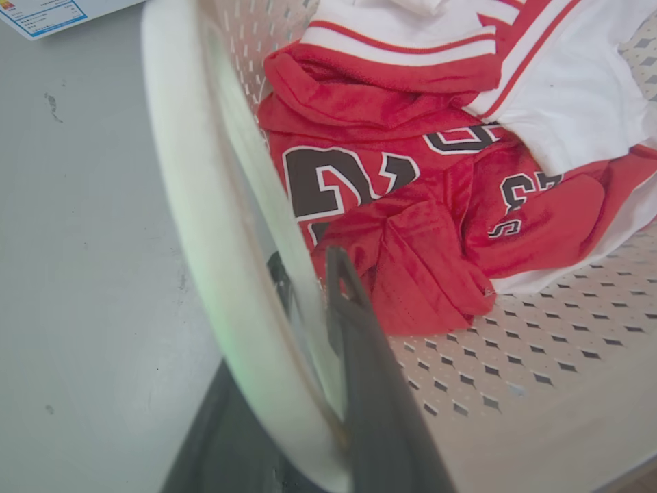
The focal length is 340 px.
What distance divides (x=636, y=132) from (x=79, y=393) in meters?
0.417

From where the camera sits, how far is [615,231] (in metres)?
0.220

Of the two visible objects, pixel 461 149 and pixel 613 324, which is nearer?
pixel 613 324

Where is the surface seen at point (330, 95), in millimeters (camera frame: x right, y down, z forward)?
(1, -88, 194)

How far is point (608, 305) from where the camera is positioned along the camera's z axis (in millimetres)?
180

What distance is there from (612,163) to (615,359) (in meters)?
0.142

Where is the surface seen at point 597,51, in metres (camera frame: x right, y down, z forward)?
(0.175, -0.127, 0.213)

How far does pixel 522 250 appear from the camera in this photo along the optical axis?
210 millimetres

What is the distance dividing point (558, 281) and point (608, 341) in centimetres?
6.0

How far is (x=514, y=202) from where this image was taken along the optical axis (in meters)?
0.203

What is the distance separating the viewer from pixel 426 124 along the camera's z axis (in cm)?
21.1

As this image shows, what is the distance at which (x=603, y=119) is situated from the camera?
8.15 inches

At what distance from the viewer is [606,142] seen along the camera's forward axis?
207 mm

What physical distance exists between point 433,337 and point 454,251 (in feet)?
0.176

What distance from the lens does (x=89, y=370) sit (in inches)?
8.64

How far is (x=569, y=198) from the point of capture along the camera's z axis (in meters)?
0.206

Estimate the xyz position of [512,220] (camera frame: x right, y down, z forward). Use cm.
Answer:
(11.3, -1.6, 20.8)

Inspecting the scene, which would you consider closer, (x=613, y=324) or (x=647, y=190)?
(x=613, y=324)

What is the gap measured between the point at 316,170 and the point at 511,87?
0.128 m
